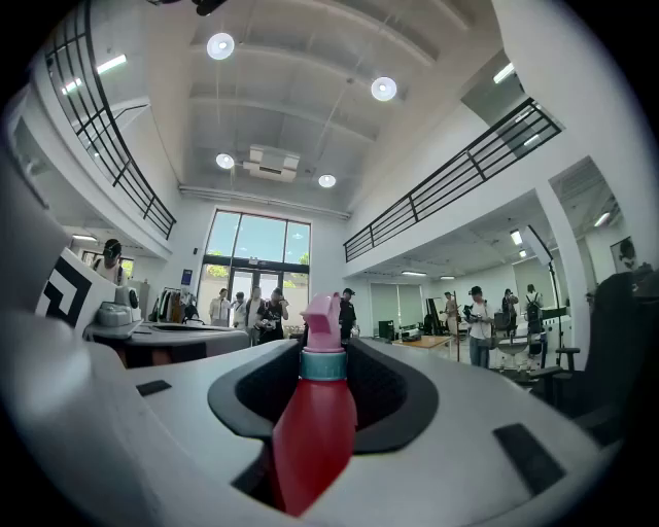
Please compute the straight-line distance between the point at column 246, row 205 and the point at column 195, row 199. (Unit: feet) No need to be exact.

5ft

Is the point at column 460, row 194 less than 10ft out from the lens?

yep

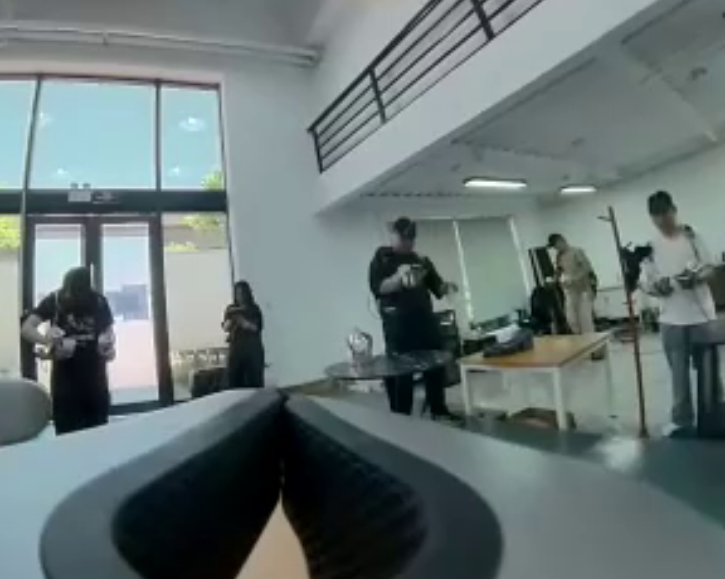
Please compute the straight-line distance between the point at column 288, row 250 and the point at column 406, row 147. (Unit: feet) No need to be exact.

6ft

Is the point at column 592, row 245 less than 13ft out from the lens?

nope

